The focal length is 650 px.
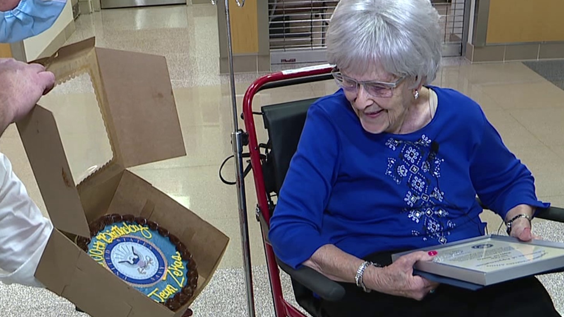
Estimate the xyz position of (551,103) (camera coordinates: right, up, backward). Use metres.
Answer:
(1.66, 0.34, -4.06)

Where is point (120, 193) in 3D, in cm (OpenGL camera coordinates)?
(-33, -7, -132)

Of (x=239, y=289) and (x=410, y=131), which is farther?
(x=239, y=289)

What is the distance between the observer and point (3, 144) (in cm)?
358

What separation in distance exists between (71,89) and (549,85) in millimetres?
3278

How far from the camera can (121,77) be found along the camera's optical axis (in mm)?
1179

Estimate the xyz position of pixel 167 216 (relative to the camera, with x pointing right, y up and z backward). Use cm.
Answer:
(-24, -12, -134)

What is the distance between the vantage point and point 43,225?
4.35 feet

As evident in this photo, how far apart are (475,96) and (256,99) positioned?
141cm

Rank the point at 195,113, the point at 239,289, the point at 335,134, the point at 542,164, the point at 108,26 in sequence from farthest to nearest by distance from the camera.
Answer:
the point at 108,26
the point at 195,113
the point at 542,164
the point at 239,289
the point at 335,134

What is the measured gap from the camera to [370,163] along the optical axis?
1.50 metres

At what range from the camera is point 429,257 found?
51.5 inches

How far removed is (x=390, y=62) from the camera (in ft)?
4.60

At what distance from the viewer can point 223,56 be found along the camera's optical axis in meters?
4.77

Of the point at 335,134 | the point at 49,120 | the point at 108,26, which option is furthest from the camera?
the point at 108,26

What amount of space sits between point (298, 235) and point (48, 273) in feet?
1.75

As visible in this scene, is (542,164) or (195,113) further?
(195,113)

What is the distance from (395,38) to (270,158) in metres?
0.46

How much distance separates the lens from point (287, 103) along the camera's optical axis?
5.49 ft

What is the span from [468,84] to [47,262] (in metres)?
3.83

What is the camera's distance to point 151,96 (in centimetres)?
122

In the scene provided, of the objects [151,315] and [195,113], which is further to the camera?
[195,113]

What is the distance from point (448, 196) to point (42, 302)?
1515 mm
